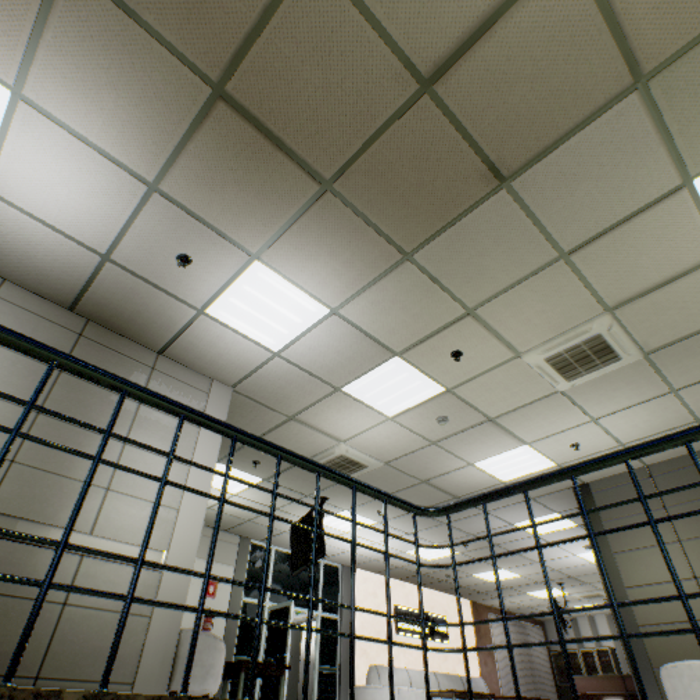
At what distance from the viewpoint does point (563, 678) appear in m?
16.3

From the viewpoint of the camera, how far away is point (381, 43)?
2.86 meters

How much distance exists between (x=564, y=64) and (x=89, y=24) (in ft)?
9.94

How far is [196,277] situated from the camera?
4341 millimetres

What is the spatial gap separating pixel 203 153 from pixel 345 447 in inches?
186

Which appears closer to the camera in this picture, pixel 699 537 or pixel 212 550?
pixel 212 550

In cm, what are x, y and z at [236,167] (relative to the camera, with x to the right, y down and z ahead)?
(-89, -142, 348)

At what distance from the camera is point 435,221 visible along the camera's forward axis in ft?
12.6

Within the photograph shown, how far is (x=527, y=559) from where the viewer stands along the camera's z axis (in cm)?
1139

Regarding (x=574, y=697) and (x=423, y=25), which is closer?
(x=574, y=697)

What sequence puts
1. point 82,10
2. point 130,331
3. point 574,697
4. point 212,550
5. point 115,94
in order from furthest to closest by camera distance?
point 130,331
point 115,94
point 82,10
point 574,697
point 212,550

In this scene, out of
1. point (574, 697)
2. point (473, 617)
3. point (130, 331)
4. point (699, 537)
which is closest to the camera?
point (574, 697)

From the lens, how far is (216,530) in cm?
169

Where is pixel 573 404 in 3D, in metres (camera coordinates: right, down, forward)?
(2.97, 0.73, 5.94)

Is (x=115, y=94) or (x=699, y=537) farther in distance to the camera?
(x=699, y=537)

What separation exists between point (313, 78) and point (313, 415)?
167 inches

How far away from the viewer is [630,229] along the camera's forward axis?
388 cm

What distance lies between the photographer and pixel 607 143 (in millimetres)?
3323

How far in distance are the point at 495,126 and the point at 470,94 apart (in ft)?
1.00

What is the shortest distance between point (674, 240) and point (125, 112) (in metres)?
4.58

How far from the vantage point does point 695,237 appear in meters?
3.93

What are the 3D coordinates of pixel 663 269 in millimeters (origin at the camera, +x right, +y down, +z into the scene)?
(2918, -744, 4203)

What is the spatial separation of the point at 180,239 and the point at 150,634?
11.5ft
